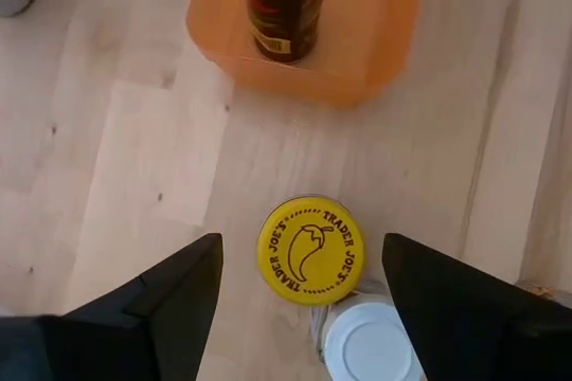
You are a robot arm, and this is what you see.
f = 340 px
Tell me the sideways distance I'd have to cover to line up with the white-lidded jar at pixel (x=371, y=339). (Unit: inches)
Estimate: 1.3 in right.

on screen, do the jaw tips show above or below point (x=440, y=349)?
The jaw tips appear above point (x=440, y=349) in the picture.

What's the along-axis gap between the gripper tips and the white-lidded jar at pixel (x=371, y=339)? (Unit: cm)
2.0 cm or so.

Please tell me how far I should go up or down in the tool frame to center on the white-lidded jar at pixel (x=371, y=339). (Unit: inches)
It's 2.1 in down.

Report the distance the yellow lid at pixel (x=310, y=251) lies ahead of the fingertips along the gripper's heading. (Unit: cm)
3.5 cm in the pointing direction.

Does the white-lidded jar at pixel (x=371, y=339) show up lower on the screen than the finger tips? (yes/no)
Yes.

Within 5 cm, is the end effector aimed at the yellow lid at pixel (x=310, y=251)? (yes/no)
yes

